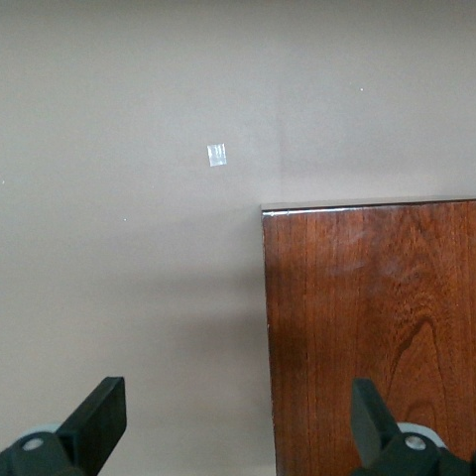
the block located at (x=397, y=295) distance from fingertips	253 millimetres
